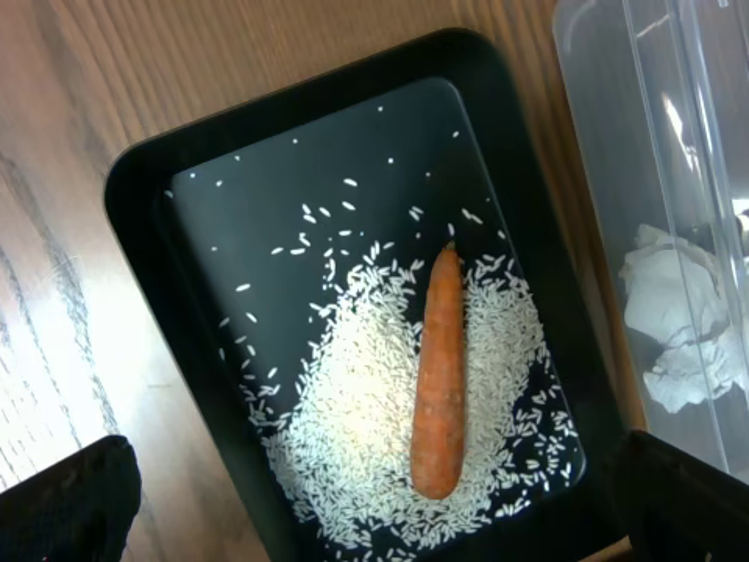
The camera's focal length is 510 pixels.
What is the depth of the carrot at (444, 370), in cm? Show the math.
Real size ~ 12.8 cm
Edge pixels: (433, 498), (455, 251)
Apparent size = sqrt((455 - 433)**2 + (498 - 251)**2) = 248 px
Depth = focal length * real size / apparent size = 510 * 12.8 / 248 = 26.3 cm
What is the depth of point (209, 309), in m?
0.260
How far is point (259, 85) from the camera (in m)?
0.251
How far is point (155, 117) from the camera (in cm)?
24.7
